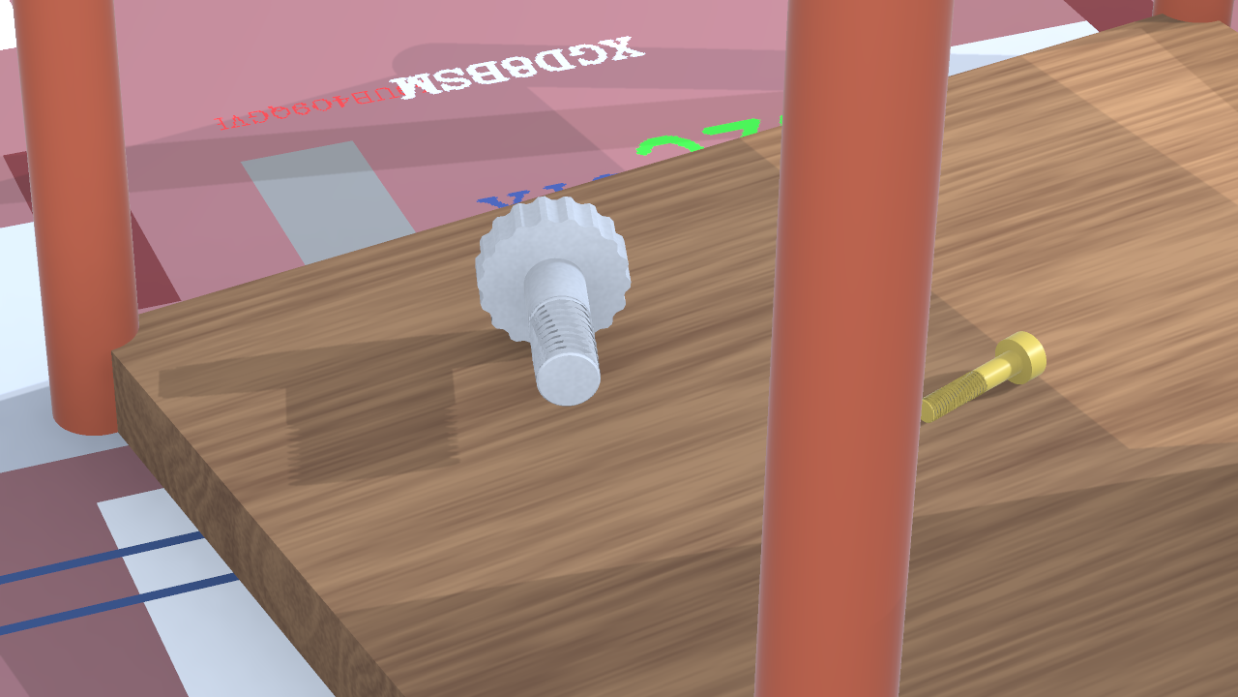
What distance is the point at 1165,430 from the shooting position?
501 millimetres

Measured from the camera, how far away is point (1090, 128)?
0.579m

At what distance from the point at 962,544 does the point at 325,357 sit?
107 millimetres

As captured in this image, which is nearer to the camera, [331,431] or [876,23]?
[876,23]

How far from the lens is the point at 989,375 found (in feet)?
1.653

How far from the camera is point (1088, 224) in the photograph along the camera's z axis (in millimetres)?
552

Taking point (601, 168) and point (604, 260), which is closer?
point (604, 260)

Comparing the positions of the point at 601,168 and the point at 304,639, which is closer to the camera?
the point at 304,639

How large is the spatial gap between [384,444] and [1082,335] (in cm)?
11.4

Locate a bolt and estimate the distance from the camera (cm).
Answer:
[1007,364], 50.6 cm

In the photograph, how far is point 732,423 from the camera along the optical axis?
0.501 metres

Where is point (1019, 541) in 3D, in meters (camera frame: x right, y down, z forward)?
(0.058, 0.028, 0.477)

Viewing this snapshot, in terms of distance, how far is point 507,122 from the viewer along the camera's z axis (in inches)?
23.99

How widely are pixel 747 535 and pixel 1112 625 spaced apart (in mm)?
55

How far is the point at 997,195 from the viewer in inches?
22.02

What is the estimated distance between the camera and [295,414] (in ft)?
1.644

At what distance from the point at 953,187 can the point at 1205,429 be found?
79 millimetres

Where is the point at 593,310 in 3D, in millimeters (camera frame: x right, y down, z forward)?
(-4, -6, 514)
